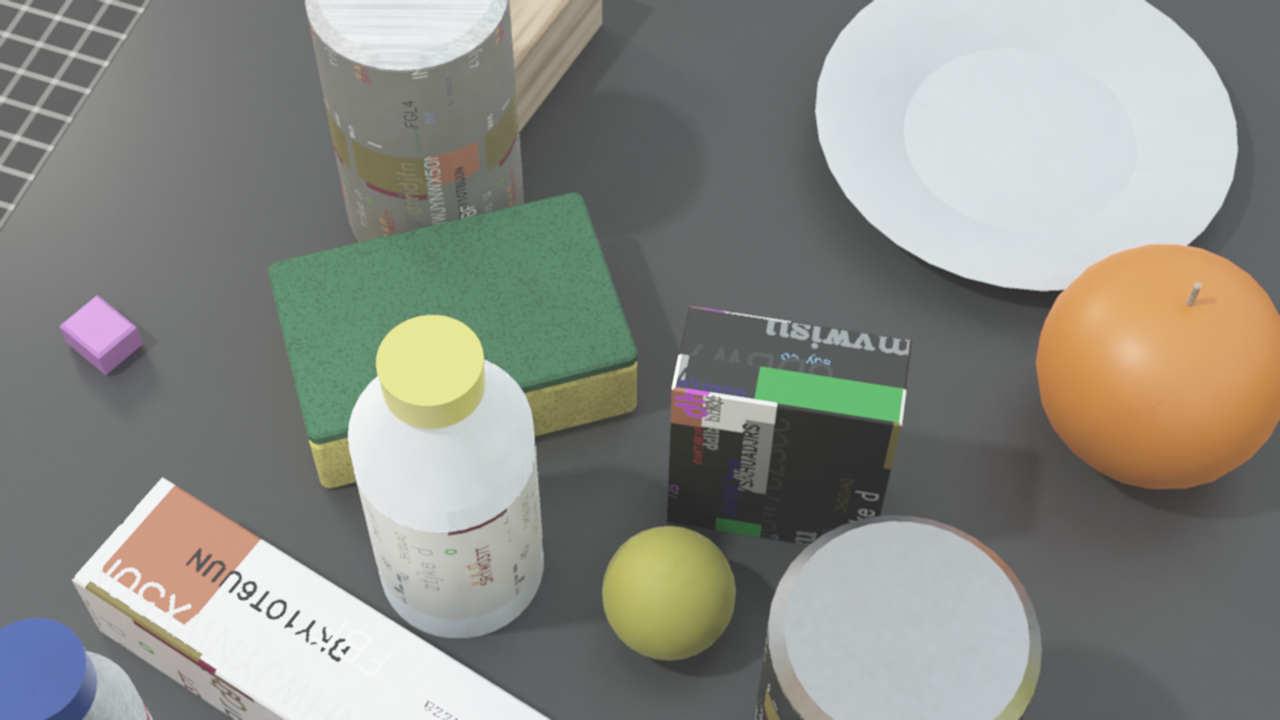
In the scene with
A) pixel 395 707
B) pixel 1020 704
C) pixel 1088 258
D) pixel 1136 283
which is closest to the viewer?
pixel 1020 704

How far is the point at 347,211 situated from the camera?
721mm

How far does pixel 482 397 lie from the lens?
56.0cm

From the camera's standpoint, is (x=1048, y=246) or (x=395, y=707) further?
(x=1048, y=246)

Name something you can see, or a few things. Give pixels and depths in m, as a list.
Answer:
- block (101, 335): 0.692 m
- box (782, 425): 0.601 m

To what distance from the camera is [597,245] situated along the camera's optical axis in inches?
26.98

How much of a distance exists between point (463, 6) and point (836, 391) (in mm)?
173

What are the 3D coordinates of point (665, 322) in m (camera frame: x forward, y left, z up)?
(0.712, -0.009, 0.014)

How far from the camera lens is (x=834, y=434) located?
0.600 metres

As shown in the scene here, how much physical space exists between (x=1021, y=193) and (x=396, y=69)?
252mm

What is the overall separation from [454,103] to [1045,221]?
23.3 centimetres

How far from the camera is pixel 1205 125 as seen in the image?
0.745m

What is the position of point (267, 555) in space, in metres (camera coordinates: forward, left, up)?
(0.618, 0.117, -0.061)

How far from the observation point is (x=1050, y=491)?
0.677 meters

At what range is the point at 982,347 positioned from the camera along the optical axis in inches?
27.86

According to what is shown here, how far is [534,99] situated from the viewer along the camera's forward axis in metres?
0.758

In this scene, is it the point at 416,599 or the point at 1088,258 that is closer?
the point at 416,599
